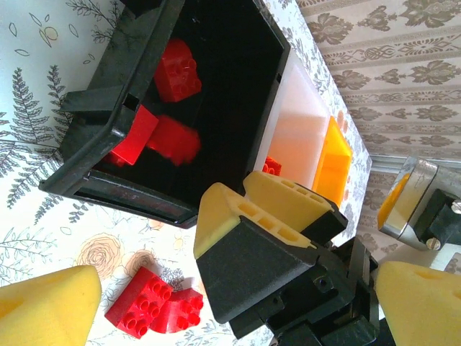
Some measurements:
Operator: Would turning the camera to the right make the orange-yellow container seen at column 333, row 166 drift toward the edge of the frame?
Robot: No
Operator: If the orange-yellow container seen at column 333, row 166 were knocked straight sideways toward the farther of the photo's left and right edges, which edge would it head for, right or left?
Robot: Left
